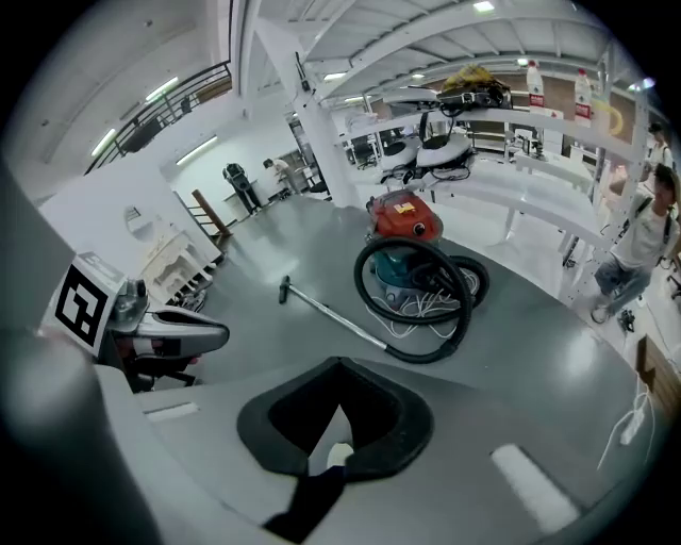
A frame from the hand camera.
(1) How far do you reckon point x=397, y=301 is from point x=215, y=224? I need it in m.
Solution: About 4.0 m
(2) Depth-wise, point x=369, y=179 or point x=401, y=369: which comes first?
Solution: Point x=401, y=369
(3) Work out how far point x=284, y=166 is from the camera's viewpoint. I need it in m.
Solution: About 3.6 m
